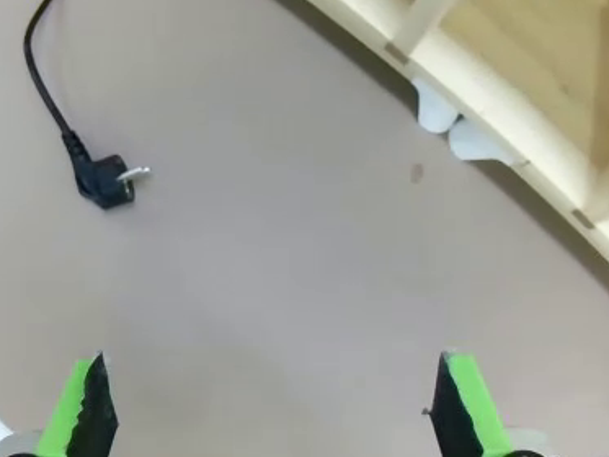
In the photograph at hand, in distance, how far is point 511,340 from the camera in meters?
0.456

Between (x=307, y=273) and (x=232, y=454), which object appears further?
(x=307, y=273)

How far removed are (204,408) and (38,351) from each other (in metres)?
0.128

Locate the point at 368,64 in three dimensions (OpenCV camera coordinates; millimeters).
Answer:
(54, -136, 479)

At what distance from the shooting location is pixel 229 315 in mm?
422

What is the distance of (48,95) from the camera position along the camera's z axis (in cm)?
42.1

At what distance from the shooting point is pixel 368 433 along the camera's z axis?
423mm

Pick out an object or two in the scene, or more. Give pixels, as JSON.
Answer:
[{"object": "cable", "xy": [28, 43]}]

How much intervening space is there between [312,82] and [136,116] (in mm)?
143

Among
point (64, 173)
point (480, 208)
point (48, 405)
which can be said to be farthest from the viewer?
point (480, 208)

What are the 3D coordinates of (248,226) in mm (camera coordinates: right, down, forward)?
(-41, -2, 437)

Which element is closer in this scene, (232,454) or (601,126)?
(232,454)

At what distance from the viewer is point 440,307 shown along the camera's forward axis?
45.1cm

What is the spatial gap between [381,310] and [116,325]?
19.6cm

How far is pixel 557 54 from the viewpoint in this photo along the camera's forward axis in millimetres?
433

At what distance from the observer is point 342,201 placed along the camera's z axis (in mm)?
453

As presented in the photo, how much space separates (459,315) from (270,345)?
0.150 meters

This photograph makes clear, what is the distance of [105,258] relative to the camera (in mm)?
414
